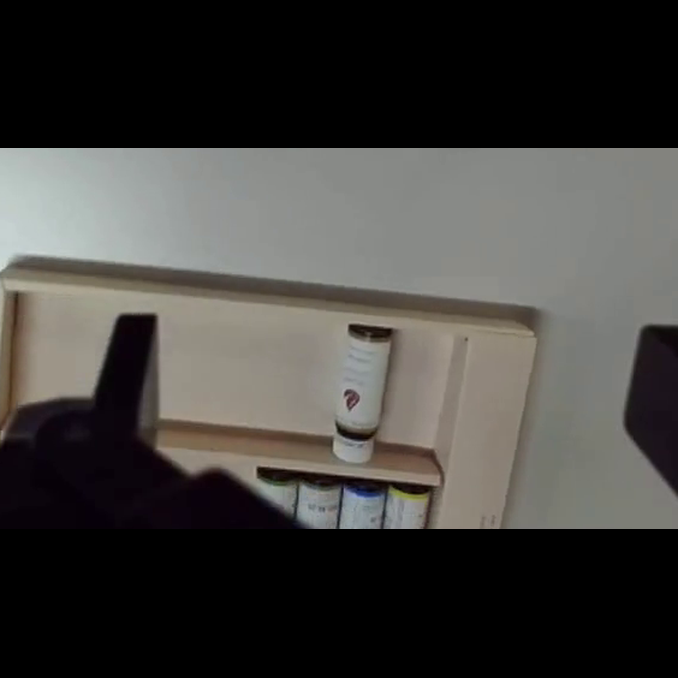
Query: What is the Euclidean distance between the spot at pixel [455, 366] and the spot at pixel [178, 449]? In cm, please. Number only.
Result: 16.0
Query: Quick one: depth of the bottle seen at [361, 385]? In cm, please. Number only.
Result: 48.5
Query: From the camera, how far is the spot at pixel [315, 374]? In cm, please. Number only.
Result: 50.2
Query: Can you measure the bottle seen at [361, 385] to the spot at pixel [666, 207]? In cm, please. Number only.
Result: 19.5
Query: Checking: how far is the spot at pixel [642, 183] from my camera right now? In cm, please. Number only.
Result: 49.9
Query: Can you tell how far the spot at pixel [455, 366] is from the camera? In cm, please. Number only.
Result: 50.3
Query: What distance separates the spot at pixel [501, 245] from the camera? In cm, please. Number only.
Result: 49.8
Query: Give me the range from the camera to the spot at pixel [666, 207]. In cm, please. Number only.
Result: 50.5
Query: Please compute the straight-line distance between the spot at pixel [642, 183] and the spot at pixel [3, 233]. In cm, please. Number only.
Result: 34.9
